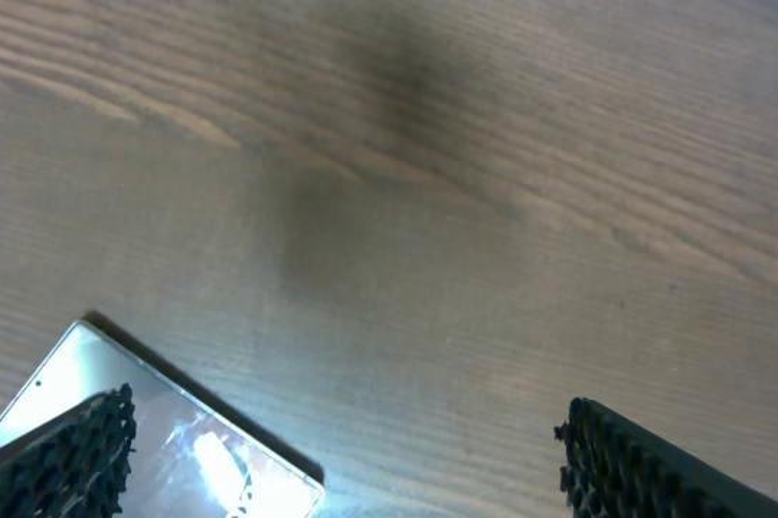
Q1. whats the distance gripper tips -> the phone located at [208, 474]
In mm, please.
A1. Approx. 189 mm.

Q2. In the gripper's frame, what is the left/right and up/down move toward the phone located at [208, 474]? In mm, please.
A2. Left by 79 mm and down by 139 mm.

